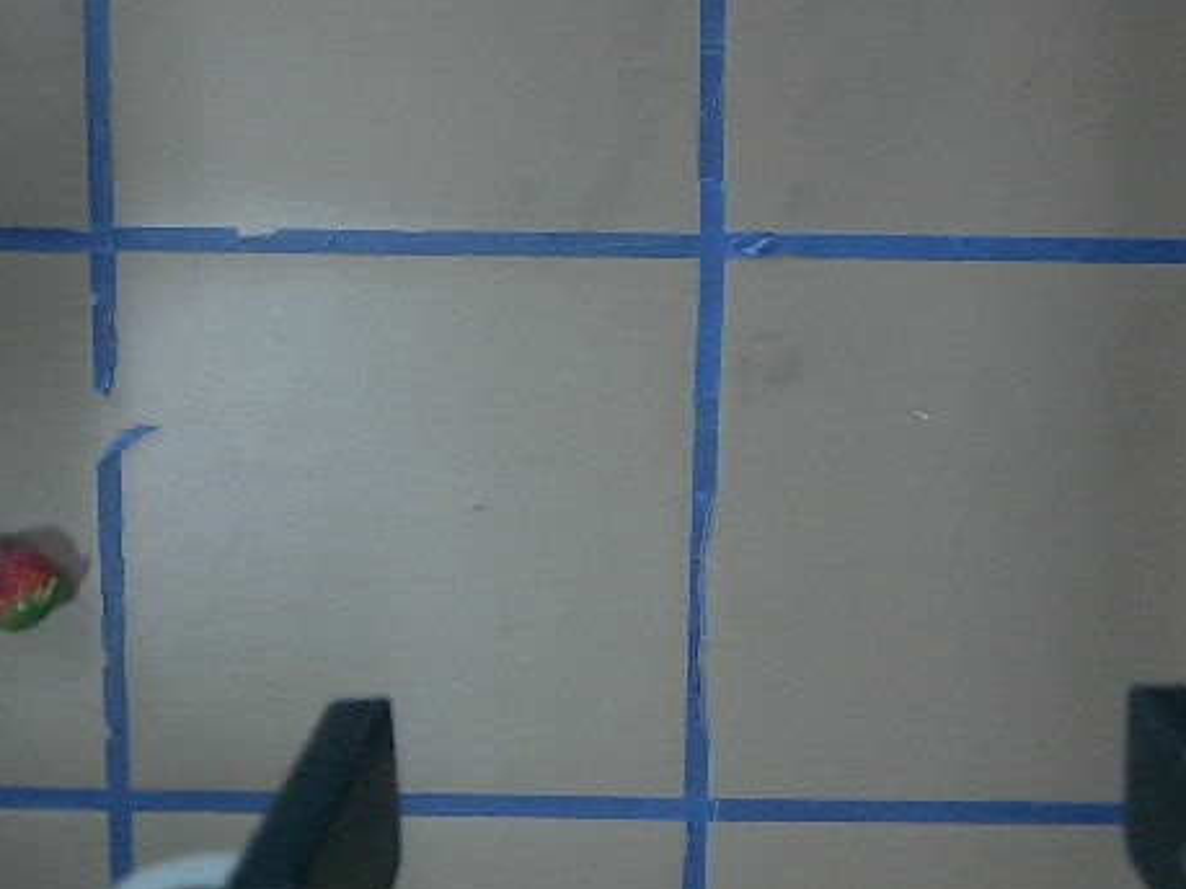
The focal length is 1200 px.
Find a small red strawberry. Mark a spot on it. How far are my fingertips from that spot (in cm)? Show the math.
Where the fingertips would meet: pixel (753, 720), depth ≈ 16.0 cm
Small red strawberry: pixel (14, 580), depth ≈ 47.3 cm
Forward = object depth - fingertip depth = 47.3 - 16.0 = 31.3 cm
Right of the fingertips ≈ -26.8 cm
Down from the fingertips ≈ 5.8 cm
Distance = √(forward² + right² + down²) = √(31.3² + (-26.8)² + 5.8²) = 41.6 cm
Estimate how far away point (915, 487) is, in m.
0.492
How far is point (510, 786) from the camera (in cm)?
50.4
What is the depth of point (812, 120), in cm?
47.7
